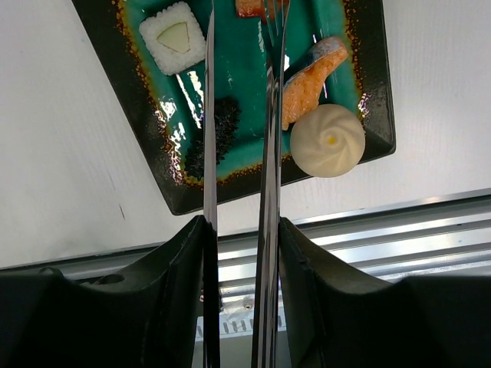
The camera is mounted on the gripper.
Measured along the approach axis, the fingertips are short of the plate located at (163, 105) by 13 cm.
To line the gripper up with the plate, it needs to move 7 cm left.
